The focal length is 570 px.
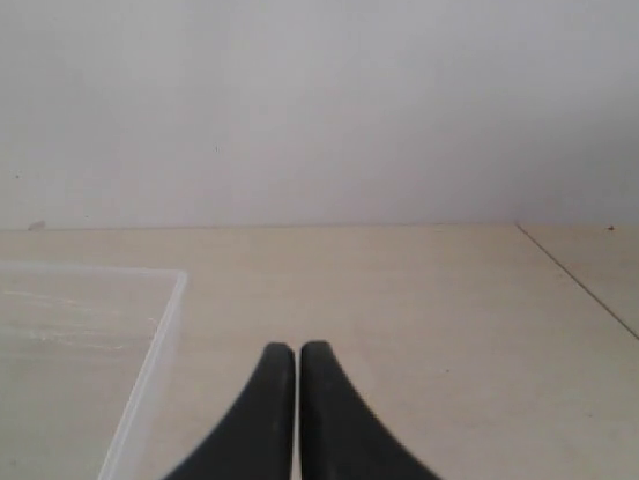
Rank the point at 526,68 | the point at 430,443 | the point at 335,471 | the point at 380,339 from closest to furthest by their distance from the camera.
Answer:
the point at 335,471, the point at 430,443, the point at 380,339, the point at 526,68

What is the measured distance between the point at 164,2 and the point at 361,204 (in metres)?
0.31

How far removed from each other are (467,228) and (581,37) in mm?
246

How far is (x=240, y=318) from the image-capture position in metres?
0.51

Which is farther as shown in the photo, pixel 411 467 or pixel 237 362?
pixel 237 362

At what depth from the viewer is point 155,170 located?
640 millimetres

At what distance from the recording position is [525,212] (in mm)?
733

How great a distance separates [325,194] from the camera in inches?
26.91

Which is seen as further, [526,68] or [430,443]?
[526,68]

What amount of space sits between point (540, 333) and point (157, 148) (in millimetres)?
433

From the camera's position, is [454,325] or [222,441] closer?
[222,441]

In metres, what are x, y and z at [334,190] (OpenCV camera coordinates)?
(0.018, -0.060, 0.682)

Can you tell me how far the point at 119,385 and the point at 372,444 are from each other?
0.39m

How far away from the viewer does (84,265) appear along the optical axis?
59.1 centimetres

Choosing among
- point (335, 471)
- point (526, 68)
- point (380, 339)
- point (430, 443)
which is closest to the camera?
point (335, 471)

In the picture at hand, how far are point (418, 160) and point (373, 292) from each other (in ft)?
0.64

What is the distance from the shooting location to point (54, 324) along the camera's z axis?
0.50m

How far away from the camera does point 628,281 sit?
2.030 feet

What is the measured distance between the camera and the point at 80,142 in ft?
2.01

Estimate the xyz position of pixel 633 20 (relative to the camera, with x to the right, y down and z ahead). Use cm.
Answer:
(34.1, -23.8, 62.9)

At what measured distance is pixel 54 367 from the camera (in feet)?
1.46

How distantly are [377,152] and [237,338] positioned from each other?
0.962ft

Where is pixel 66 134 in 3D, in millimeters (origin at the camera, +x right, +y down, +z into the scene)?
(-272, -113, 607)
